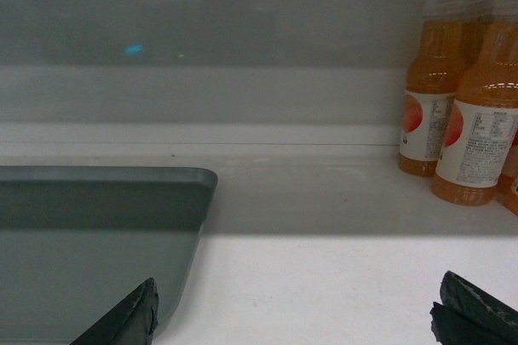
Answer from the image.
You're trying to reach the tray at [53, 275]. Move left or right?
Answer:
Left
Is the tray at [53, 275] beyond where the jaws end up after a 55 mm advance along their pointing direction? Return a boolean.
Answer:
True
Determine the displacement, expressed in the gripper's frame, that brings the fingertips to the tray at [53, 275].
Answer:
Left 186 mm, then down 116 mm, then forward 135 mm
